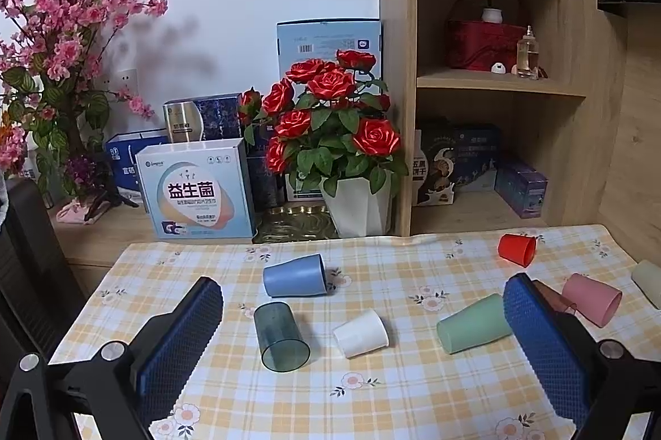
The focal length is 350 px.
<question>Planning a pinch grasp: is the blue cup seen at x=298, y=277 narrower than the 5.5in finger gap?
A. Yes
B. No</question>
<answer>A. Yes</answer>
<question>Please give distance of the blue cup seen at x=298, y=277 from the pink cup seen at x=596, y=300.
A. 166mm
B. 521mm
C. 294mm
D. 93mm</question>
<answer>B. 521mm</answer>
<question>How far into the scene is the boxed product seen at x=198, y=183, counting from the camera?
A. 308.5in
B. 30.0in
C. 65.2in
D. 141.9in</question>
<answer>B. 30.0in</answer>
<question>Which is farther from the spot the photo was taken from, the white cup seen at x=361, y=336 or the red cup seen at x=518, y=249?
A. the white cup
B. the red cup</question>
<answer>B. the red cup</answer>
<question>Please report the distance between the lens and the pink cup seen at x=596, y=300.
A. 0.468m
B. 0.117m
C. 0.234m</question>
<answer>A. 0.468m</answer>
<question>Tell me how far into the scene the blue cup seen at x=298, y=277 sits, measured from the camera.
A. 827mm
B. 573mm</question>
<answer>B. 573mm</answer>
